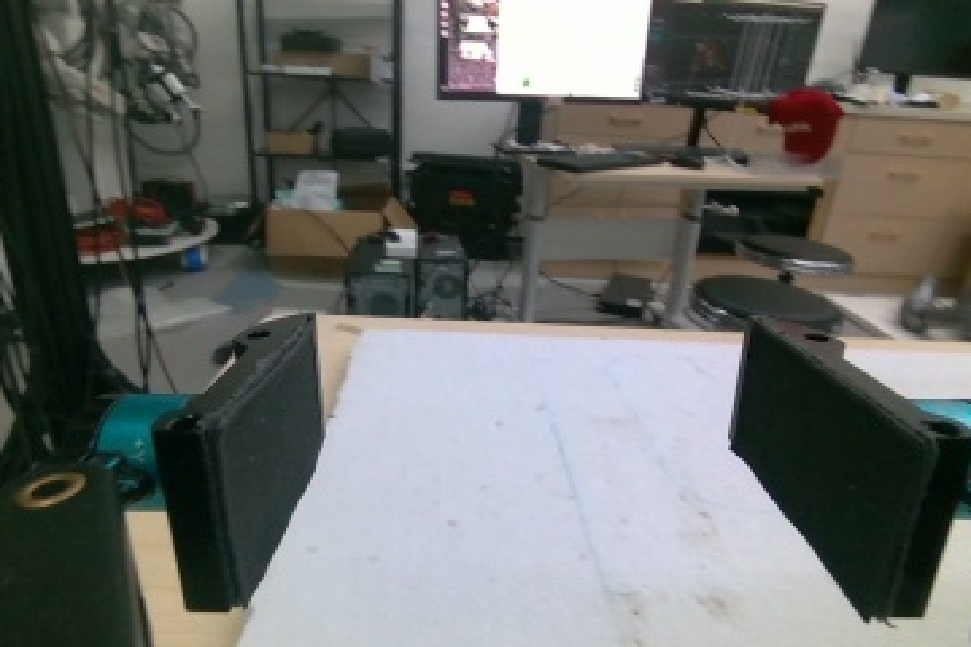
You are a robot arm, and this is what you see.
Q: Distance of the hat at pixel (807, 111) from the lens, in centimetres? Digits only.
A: 161.7
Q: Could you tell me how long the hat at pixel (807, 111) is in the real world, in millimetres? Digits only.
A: 201
